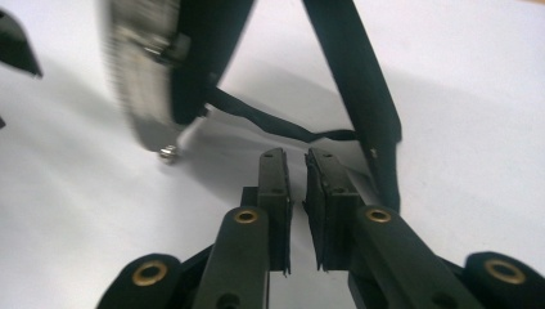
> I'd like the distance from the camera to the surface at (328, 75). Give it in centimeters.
Its depth is about 20.3 centimeters.
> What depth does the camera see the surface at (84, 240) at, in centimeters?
It's about 12.8 centimeters away.
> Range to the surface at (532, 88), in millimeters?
Maybe 189 millimeters.
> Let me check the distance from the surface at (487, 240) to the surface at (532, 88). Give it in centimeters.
roughly 13.4 centimeters
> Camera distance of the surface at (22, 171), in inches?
Around 6.0 inches.
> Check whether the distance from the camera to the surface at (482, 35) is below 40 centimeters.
Yes
